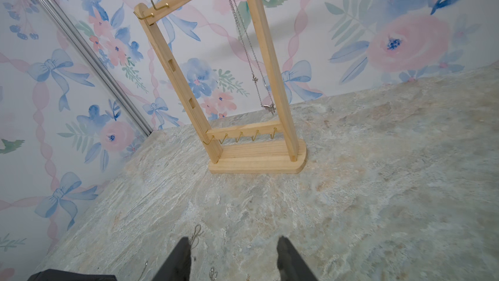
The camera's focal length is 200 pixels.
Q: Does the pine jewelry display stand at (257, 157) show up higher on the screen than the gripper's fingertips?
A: Yes.
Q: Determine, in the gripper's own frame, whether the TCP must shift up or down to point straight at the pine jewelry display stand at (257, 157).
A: Down.
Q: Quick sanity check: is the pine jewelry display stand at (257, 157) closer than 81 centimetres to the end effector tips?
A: Yes.
